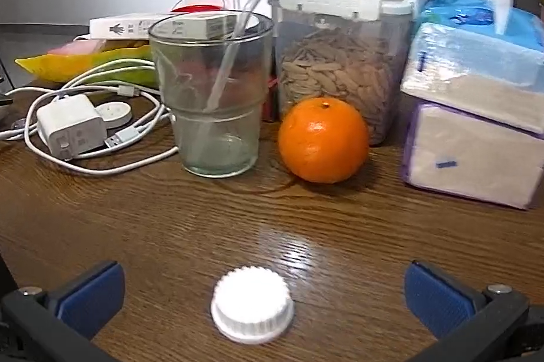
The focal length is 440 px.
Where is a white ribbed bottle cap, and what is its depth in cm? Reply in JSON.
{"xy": [253, 306], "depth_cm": 20.9}
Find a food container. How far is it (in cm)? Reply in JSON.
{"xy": [341, 43], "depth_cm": 32.7}
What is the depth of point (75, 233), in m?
0.275
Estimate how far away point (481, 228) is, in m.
0.276
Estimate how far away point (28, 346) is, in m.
0.074
